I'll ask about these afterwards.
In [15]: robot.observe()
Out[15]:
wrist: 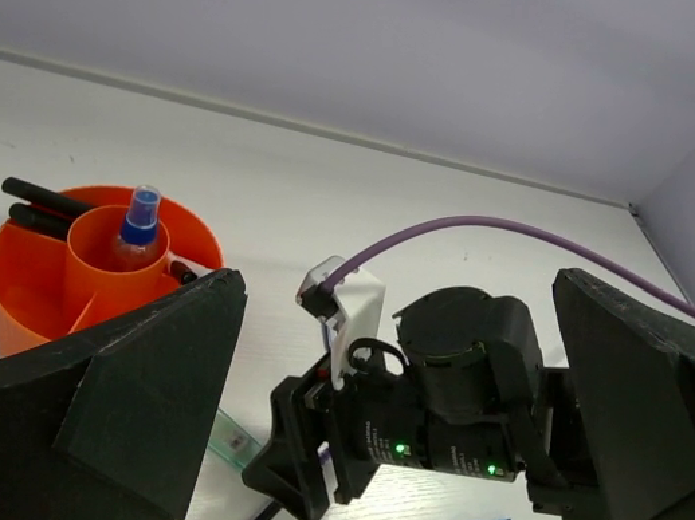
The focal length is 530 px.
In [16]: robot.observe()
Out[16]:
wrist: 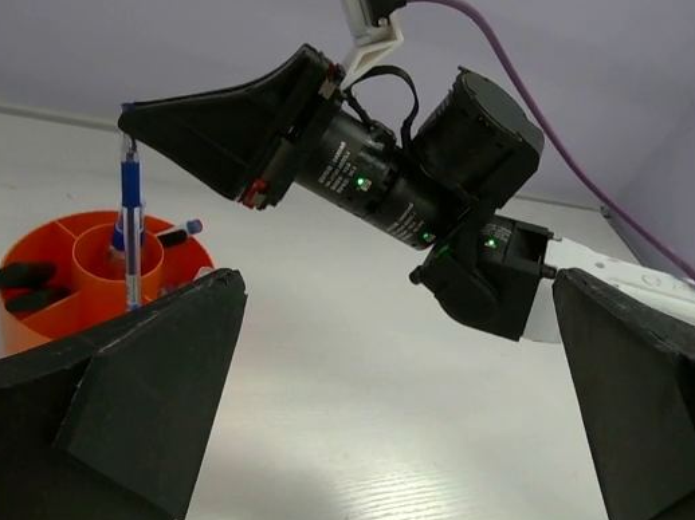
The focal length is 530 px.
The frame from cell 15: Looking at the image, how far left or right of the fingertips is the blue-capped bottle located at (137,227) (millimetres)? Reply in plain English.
Just about 181 millimeters left.

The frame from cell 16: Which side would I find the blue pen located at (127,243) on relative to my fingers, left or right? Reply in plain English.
Looks like left.

